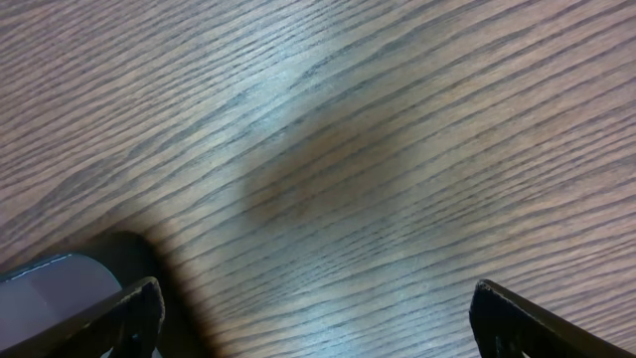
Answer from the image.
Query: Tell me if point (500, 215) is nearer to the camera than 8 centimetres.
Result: No
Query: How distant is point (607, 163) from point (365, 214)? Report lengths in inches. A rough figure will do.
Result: 5 inches
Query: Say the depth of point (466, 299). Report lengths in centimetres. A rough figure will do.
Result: 19 centimetres
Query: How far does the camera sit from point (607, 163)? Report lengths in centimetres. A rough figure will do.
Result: 18 centimetres
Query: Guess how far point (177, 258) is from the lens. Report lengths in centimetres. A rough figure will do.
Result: 19 centimetres
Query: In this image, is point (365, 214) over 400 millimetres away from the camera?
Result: No
